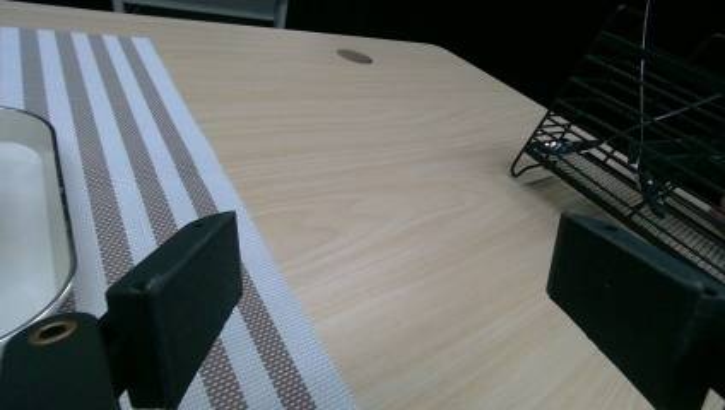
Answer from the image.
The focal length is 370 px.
Input: Please tell me the depth of the spot at (276, 183) as seen from the camera. Report lengths in cm. Digits only.
Output: 24.1
Input: Determine the distance from the spot at (389, 70) to the spot at (276, 183). Report lengths in cm. Digits only.
Output: 30.6
Input: what depth is the spot at (271, 351) at
Report lengths in cm. Digits only.
Output: 15.4
Input: Estimate the distance from the camera to the spot at (389, 70). Report lengths in cm. Digits only.
Output: 48.4
